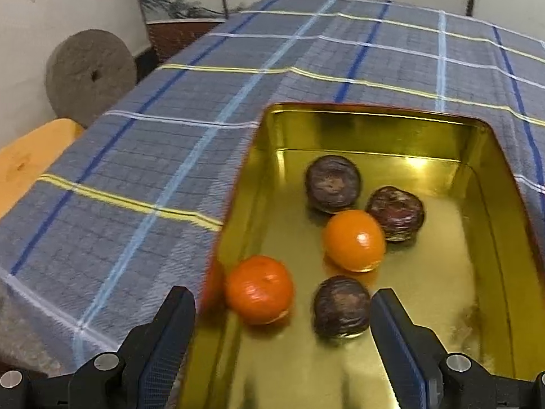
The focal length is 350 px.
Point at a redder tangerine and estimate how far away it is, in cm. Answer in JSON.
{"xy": [259, 289], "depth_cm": 17.5}
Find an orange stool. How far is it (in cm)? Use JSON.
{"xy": [15, 171], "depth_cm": 57.1}
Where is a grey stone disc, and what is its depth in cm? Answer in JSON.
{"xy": [90, 83], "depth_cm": 129.1}
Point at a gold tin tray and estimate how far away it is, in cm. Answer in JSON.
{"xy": [501, 319], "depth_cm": 17.6}
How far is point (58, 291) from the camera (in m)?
0.213
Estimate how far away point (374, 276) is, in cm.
20.7
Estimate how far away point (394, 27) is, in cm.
46.1
